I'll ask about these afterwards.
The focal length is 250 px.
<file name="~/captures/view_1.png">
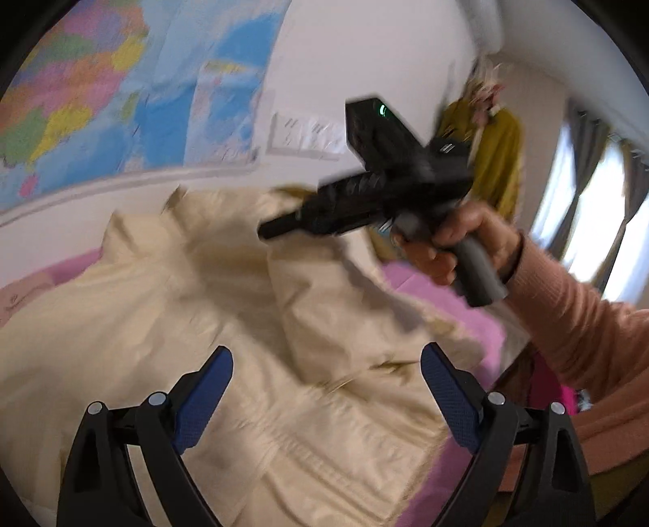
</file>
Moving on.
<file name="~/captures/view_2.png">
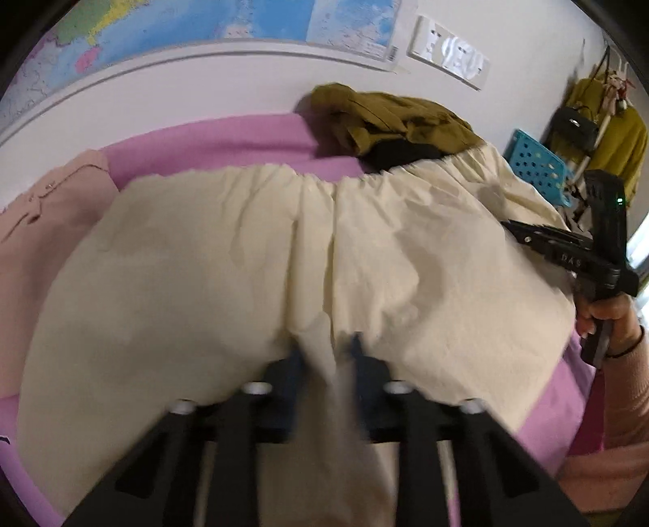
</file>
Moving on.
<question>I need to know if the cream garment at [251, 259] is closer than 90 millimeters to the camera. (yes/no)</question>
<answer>no</answer>
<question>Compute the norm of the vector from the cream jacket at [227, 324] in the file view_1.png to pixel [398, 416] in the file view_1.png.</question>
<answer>202 millimeters</answer>
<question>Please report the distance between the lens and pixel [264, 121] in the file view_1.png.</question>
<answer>395 millimeters</answer>
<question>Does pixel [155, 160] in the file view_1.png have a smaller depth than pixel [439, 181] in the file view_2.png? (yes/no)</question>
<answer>no</answer>
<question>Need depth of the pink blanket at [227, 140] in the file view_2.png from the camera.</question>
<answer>273 millimeters</answer>
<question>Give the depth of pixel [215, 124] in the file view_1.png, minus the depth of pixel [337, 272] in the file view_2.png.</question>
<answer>170 millimeters</answer>
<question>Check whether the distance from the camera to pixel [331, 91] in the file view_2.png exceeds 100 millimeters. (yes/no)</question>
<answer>yes</answer>
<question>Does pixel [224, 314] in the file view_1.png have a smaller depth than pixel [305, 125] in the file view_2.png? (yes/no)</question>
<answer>yes</answer>
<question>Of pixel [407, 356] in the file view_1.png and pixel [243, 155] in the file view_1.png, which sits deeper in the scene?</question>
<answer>pixel [243, 155] in the file view_1.png</answer>
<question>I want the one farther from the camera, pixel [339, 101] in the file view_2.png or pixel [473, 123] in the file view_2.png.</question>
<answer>pixel [473, 123] in the file view_2.png</answer>
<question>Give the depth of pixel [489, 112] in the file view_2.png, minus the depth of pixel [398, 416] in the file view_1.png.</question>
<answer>237 millimeters</answer>
